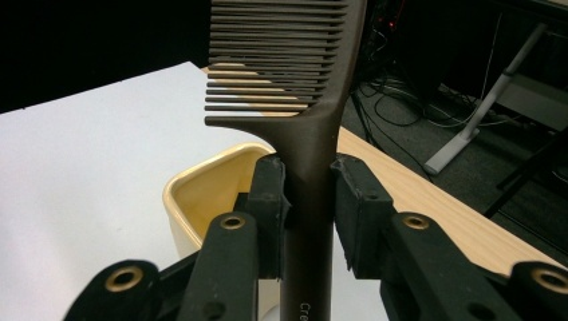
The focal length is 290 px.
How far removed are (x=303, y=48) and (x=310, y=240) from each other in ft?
0.205

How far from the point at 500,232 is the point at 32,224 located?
1.616 ft

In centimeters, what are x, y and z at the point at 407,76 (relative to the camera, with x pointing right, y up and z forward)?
(71.5, 47.9, 166.9)

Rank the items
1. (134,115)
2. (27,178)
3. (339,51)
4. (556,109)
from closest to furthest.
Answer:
(339,51), (27,178), (134,115), (556,109)

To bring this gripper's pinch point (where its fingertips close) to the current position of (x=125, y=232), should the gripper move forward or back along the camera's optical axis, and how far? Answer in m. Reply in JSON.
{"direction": "forward", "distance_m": 0.160}

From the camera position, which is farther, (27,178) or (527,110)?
(527,110)

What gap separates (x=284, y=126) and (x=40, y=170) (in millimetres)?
344

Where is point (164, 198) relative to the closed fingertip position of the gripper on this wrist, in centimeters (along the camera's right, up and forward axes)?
(-7.9, -1.6, 6.0)

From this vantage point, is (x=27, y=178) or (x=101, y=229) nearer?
(x=101, y=229)

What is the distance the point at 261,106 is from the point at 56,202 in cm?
29.6

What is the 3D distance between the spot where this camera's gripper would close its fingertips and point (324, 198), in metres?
0.018

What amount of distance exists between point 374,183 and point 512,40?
5.261 ft

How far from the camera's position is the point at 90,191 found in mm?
300

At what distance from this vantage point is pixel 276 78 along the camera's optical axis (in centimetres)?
9.5

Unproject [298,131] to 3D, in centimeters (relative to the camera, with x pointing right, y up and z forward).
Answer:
(0.5, 0.9, 9.3)

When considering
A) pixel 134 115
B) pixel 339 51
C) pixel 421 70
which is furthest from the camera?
pixel 421 70

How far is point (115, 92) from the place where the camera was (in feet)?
1.397

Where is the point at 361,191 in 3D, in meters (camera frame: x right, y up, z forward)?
(0.020, -0.008, 0.076)

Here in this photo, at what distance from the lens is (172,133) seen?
37.7 centimetres

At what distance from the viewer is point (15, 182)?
0.299 meters

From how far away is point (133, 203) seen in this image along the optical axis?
295mm

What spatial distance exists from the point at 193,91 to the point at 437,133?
1.439m

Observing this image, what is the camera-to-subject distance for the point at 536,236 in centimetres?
110.9

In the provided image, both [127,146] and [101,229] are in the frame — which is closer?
[101,229]

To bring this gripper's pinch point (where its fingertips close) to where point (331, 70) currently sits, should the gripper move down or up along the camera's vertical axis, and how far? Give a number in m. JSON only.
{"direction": "up", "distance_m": 0.035}

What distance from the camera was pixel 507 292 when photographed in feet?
0.200

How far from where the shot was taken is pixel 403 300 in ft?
0.213
